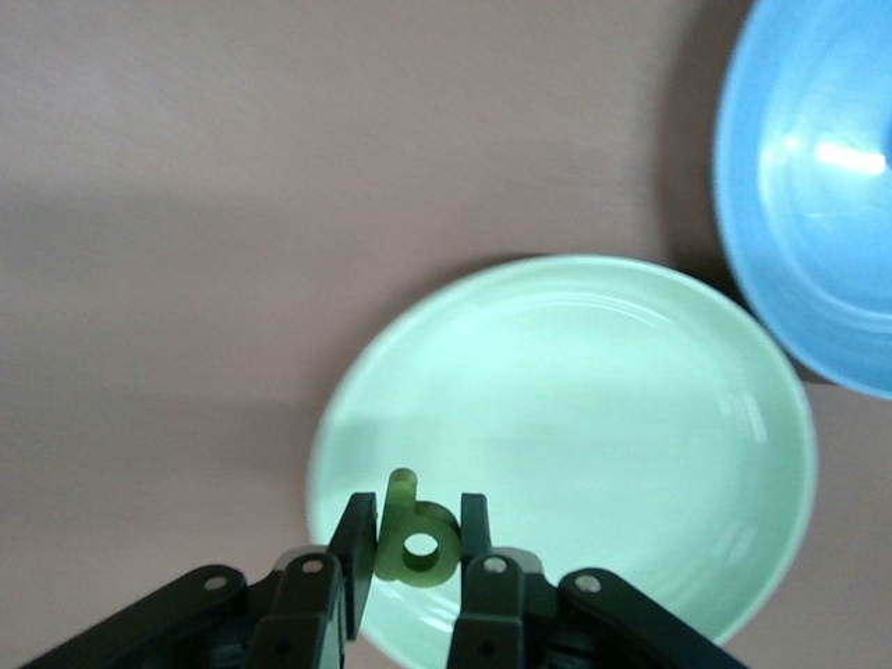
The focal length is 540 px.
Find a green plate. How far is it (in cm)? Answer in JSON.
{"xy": [627, 418], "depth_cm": 22.7}
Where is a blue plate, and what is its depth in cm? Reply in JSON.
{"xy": [803, 131], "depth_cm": 20.0}
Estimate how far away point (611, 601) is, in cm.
10.4
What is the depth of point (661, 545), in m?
0.243
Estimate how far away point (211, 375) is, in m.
0.220
